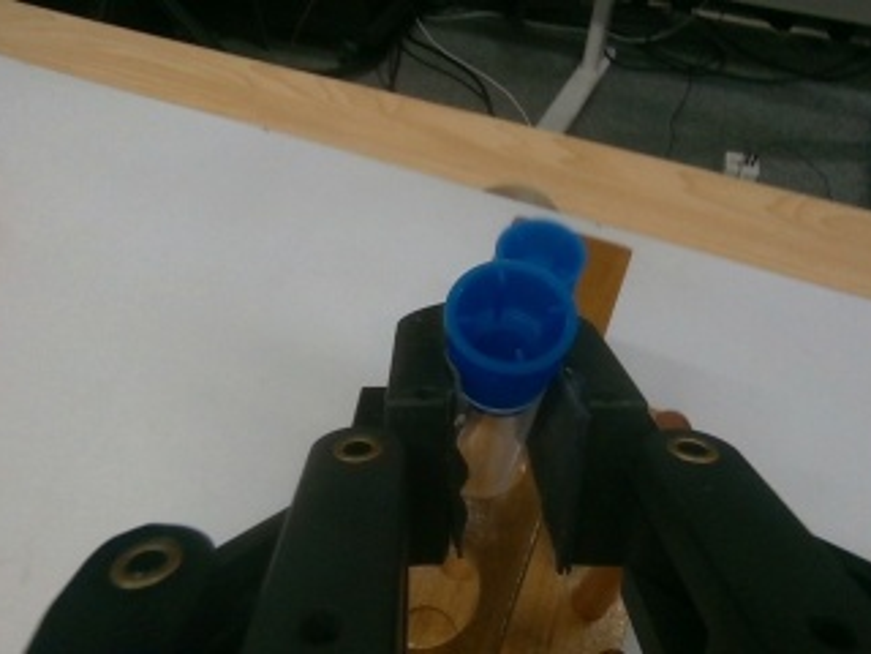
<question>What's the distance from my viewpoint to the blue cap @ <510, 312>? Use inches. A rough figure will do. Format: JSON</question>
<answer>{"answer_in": 3}</answer>
